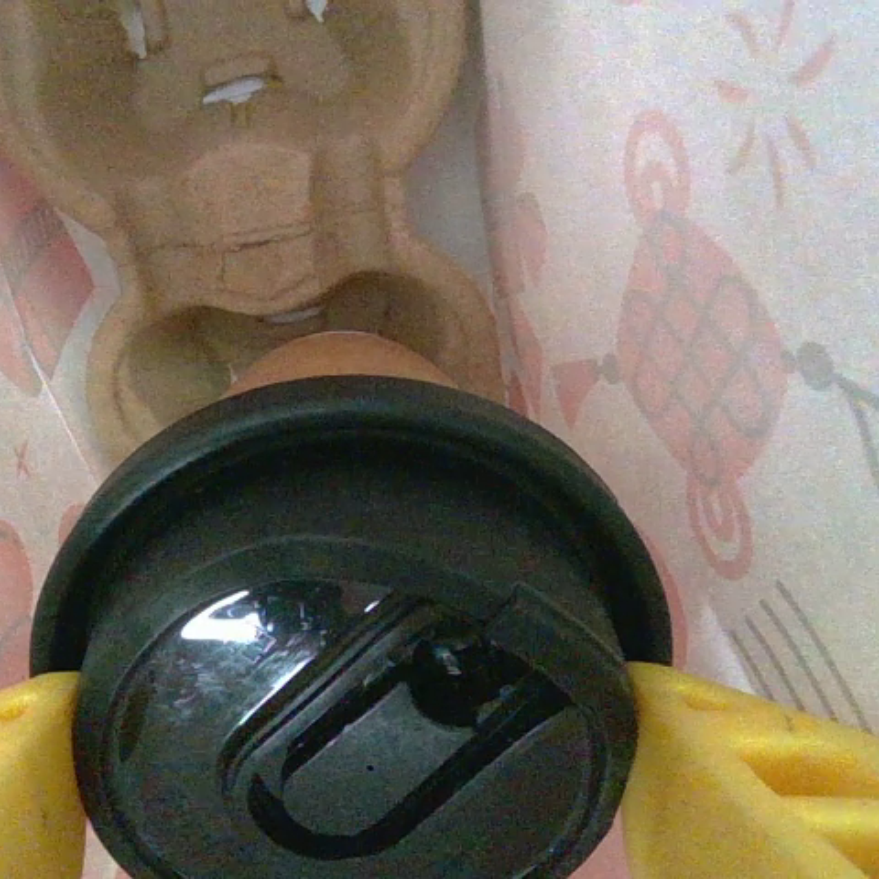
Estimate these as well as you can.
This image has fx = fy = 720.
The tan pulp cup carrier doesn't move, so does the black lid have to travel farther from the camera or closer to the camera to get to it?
farther
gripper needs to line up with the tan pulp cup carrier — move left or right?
left
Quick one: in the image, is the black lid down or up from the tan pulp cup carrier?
down
